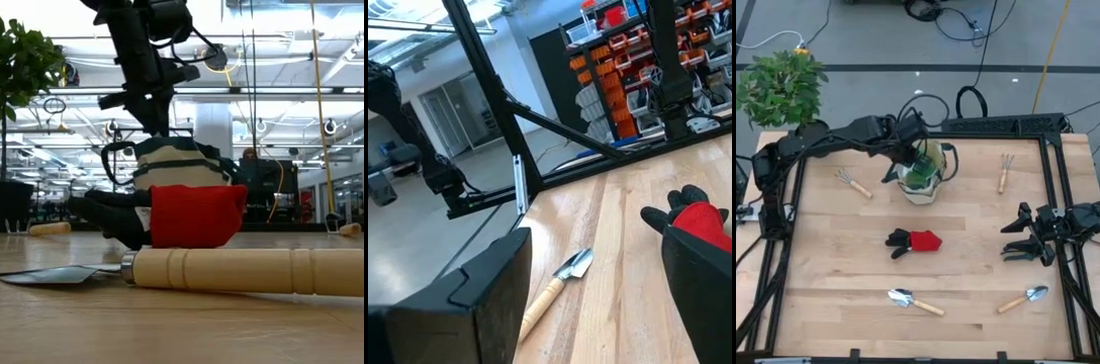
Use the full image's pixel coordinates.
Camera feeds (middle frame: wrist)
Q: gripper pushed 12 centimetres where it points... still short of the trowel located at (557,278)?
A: yep
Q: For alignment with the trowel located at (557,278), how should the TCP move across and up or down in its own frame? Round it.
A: Move the gripper 2 centimetres to the left and 21 centimetres down.
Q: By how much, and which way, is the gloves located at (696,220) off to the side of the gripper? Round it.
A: Estimate: 12 centimetres to the right.
